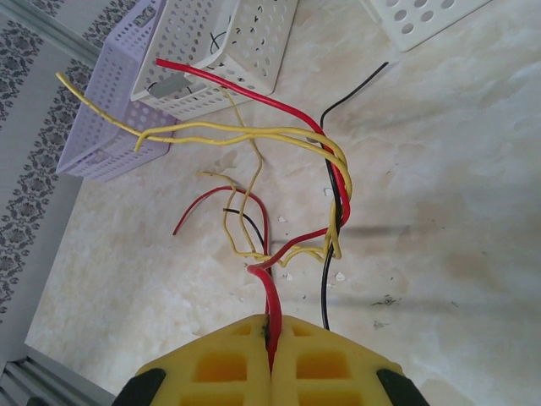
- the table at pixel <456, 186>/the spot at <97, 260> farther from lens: spot at <97, 260>
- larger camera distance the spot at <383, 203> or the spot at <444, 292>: spot at <383, 203>
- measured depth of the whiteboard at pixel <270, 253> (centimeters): Whiteboard not found.
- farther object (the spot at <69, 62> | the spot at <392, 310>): spot at <69, 62>
